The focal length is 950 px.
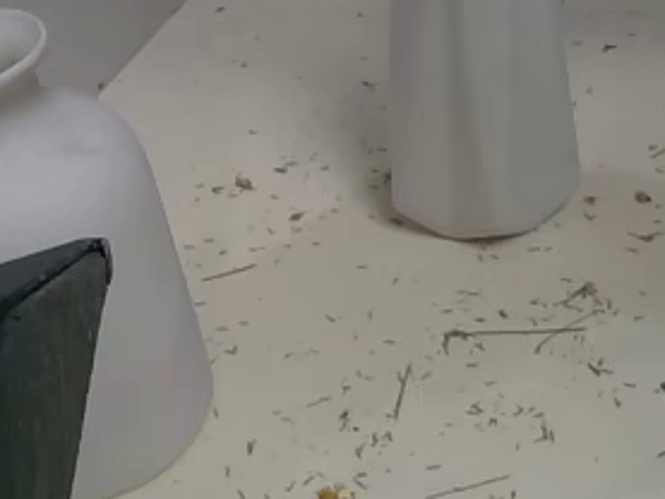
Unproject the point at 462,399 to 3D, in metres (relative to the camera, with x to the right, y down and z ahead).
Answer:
(0.041, 0.047, 0.296)

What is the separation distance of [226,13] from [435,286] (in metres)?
0.249

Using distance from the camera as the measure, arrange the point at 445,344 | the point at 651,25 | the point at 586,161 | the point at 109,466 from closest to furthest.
the point at 109,466
the point at 445,344
the point at 586,161
the point at 651,25

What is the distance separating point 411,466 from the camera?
0.281 metres

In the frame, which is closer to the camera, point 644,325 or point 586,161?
point 644,325

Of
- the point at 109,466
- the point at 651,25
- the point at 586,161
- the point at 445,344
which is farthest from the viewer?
the point at 651,25

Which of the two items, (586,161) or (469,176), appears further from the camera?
(586,161)

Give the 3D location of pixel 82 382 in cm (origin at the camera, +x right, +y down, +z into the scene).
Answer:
(-2.5, 1.3, 9.5)

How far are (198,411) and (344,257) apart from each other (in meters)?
0.088

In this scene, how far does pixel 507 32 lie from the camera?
29.9 centimetres

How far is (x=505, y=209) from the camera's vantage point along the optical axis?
335mm

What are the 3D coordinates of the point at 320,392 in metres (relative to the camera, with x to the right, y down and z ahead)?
(-0.004, 0.046, 0.306)

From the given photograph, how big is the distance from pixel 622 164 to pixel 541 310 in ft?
0.291

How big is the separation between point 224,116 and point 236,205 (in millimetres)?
69

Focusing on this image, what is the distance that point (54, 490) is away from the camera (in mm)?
86

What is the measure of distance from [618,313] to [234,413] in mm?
131

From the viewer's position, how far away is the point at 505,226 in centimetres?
34.0

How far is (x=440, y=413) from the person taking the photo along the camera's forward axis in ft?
0.963

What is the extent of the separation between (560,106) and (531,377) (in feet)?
0.312

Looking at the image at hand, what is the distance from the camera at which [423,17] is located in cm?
30.1

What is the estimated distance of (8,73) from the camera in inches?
8.63

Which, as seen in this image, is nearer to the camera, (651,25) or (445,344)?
(445,344)

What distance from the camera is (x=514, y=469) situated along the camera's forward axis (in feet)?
0.904
